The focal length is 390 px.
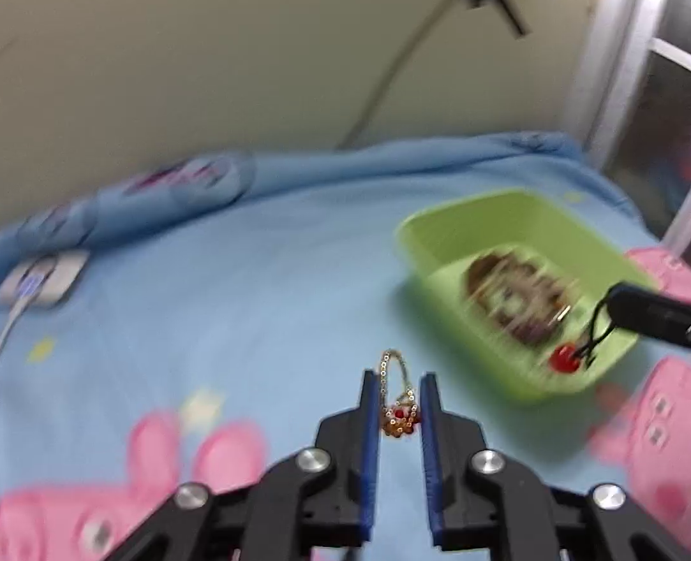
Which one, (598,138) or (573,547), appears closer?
(573,547)

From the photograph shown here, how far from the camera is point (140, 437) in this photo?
7.91 inches

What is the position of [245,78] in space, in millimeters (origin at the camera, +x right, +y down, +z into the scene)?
(-96, -182, 317)

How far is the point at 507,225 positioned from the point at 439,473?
307 mm

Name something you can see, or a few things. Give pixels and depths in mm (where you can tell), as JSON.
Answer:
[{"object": "blue sheet", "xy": [263, 287], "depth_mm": 296}, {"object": "red bead", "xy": [564, 359], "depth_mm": 227}, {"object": "white charger", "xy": [43, 281]}, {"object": "black cord", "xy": [593, 341]}, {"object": "gold chain", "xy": [395, 396]}]

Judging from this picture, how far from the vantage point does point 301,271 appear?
0.311 metres

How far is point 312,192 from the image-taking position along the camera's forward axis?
14.52 inches

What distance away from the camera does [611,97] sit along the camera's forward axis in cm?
48.0

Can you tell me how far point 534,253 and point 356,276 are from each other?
6.82 inches

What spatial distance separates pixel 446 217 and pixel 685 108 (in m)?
0.471

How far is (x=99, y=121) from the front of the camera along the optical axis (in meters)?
0.272

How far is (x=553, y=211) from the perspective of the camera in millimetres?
321

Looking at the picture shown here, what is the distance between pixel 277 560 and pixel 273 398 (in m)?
0.183

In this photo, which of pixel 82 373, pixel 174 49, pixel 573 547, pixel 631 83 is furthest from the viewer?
pixel 631 83

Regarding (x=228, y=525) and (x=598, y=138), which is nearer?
(x=228, y=525)

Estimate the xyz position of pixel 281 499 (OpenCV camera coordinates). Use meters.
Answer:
(-0.013, 0.041, 0.066)

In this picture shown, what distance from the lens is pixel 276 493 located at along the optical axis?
0.068 metres

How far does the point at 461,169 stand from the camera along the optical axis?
43.8 cm
